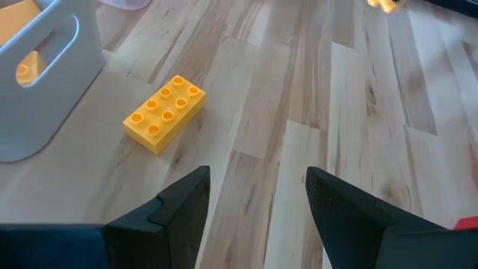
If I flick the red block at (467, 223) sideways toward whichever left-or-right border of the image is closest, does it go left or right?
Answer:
right
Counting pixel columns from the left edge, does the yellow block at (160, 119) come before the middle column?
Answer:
yes
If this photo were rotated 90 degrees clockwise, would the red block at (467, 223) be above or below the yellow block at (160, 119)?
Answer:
below
